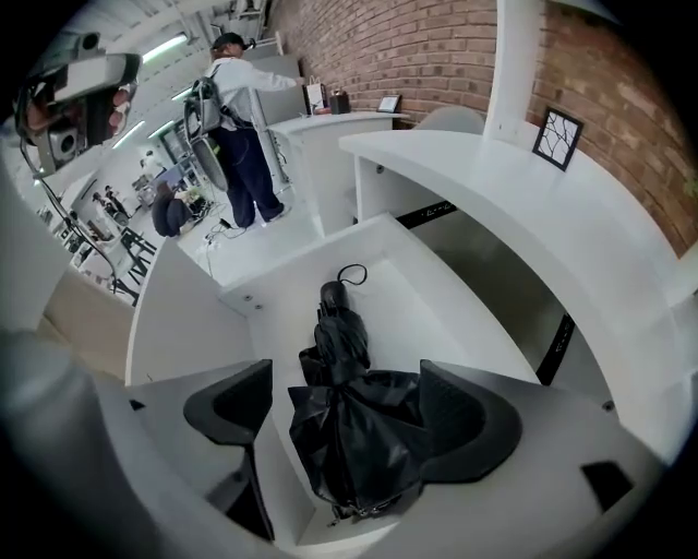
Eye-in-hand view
Next: the folded black umbrella @ (346, 419) or the open white drawer @ (421, 300), which is closer to the camera? Return JSON.
=> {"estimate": "folded black umbrella"}
Checking: how far is pixel (286, 323) from my camera right now (centimetres)? Return JSON.
=> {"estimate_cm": 26.5}
Pixel (299, 134) is it farther from camera than pixel (298, 353)? Return JSON.
=> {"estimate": true}
I'm trying to figure out if pixel (271, 218) or pixel (373, 333) is closer to the camera. Which? Return JSON.
=> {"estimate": "pixel (373, 333)"}
Out of pixel (212, 354) and pixel (237, 245), which is closer in? Return JSON.
=> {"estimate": "pixel (212, 354)"}
Could you tell me how far apart the folded black umbrella @ (346, 419) and the open white drawer @ (421, 300) really are (centimetres)? Return JSON.
=> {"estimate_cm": 20.1}
